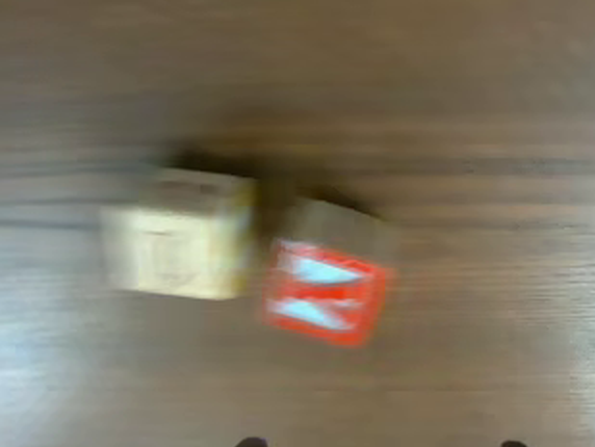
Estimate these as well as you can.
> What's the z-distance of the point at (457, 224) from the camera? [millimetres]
212 millimetres.
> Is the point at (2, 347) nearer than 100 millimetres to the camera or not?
No.
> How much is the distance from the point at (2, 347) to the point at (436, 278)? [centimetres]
18.0 centimetres.
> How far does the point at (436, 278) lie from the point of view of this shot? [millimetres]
222 millimetres.
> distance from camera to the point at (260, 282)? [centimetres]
23.6 centimetres.
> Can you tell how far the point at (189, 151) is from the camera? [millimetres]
219 millimetres.
